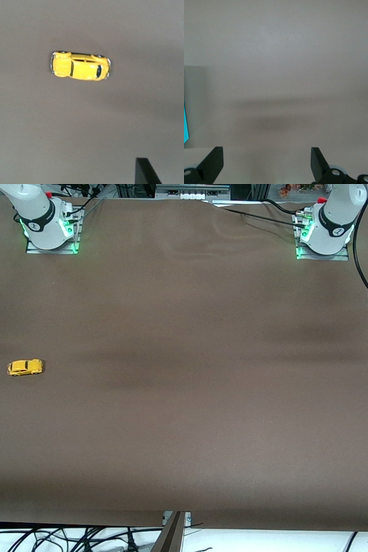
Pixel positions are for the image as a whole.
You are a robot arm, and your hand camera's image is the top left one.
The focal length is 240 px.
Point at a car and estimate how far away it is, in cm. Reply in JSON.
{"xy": [80, 65], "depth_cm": 43.0}
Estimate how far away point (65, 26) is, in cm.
44.1
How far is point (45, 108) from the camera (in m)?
0.501
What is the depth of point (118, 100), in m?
0.493
